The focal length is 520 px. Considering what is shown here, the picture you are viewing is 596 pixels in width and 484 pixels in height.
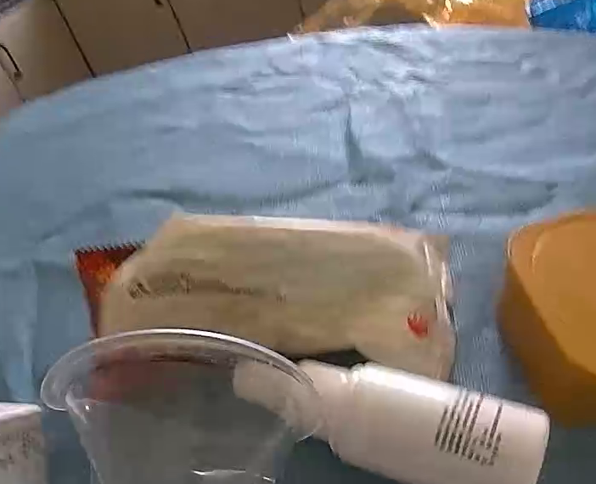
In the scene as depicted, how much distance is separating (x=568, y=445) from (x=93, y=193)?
283 millimetres

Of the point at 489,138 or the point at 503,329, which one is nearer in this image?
the point at 503,329

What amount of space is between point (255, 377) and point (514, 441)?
69 millimetres

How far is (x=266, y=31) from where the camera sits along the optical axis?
1.460m

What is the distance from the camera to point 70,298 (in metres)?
0.233

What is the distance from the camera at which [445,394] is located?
0.438 ft

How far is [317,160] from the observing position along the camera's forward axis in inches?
11.08

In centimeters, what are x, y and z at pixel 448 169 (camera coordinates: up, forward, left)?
(3.9, 25.8, -7.7)

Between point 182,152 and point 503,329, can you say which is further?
point 182,152

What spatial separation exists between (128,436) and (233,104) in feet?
0.952

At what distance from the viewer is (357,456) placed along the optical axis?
0.141m

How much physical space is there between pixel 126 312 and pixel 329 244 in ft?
0.240

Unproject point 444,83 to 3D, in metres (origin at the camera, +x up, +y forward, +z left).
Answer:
(0.108, 0.331, -0.101)

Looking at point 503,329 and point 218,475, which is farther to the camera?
point 503,329

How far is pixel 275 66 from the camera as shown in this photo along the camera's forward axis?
0.394 meters

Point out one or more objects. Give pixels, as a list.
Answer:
- clear plastic cup [178,426]

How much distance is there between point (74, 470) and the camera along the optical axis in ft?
0.524

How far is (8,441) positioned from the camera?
5.30 inches
